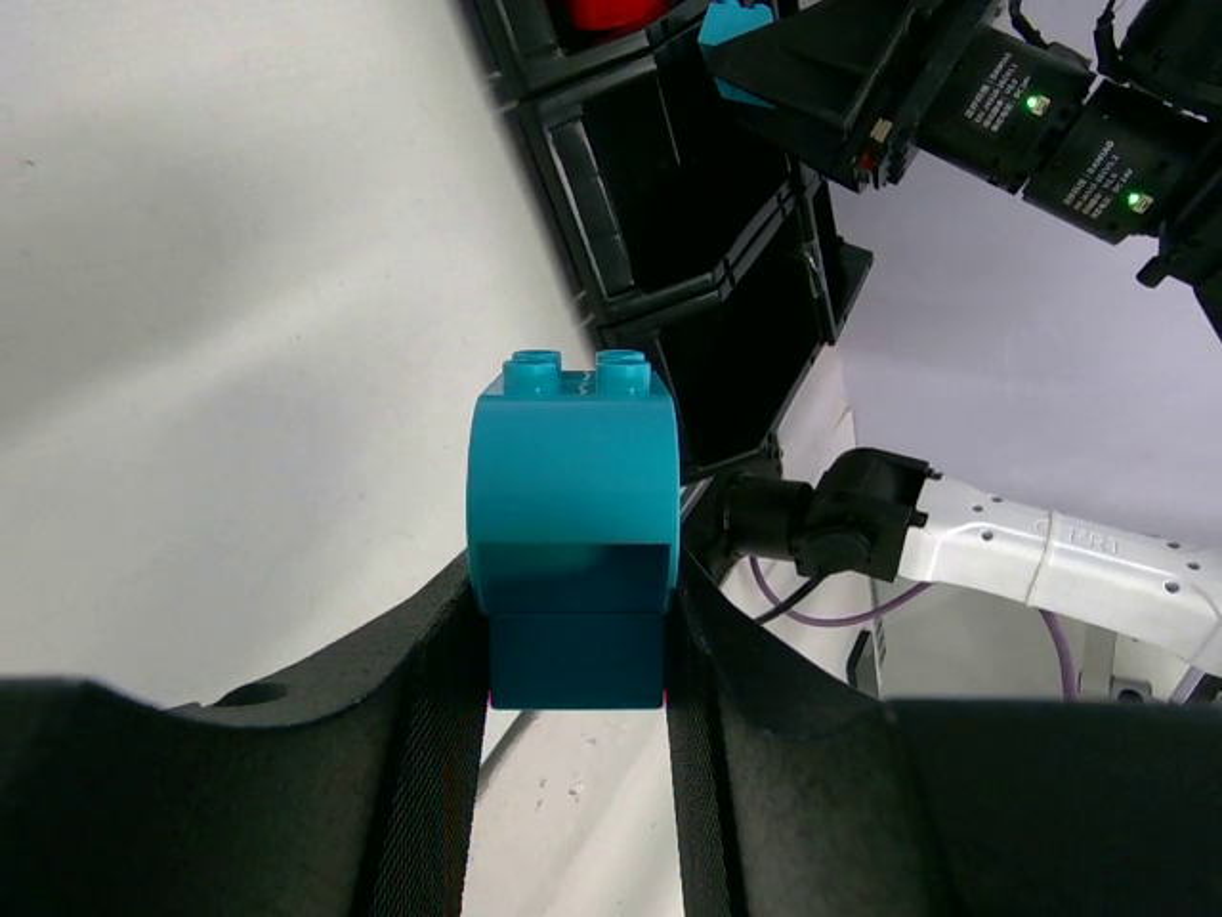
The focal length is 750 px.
### Quick check: width of the rounded brick?
~30 millimetres

### How much length does the rounded brick have?
~56 millimetres

### Say the depth of the rounded brick.
~108 millimetres

